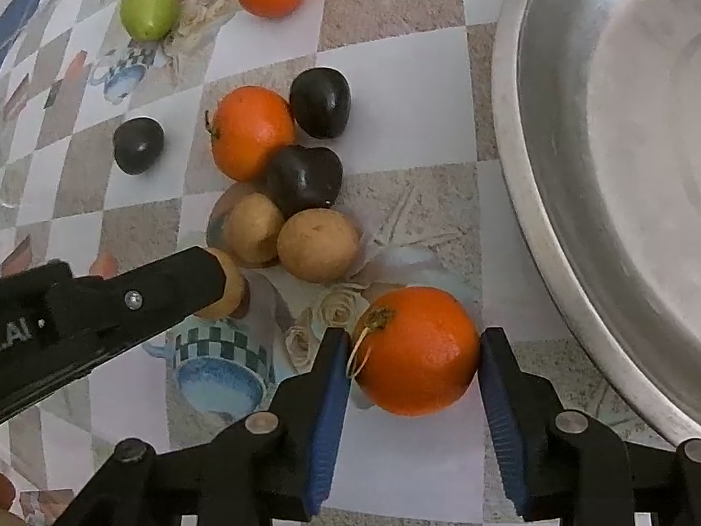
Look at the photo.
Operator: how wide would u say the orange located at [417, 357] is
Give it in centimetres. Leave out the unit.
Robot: 3
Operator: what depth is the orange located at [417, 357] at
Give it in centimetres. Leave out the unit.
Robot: 11
